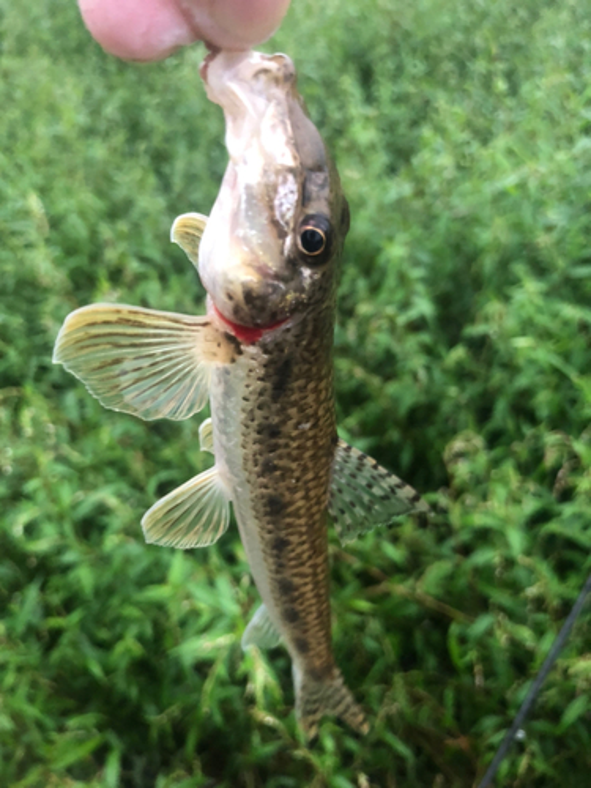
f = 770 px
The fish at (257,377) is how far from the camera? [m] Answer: 0.134
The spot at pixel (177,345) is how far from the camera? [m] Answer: 0.133
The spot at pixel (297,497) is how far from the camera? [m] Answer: 0.149
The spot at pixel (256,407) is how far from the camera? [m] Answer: 0.138
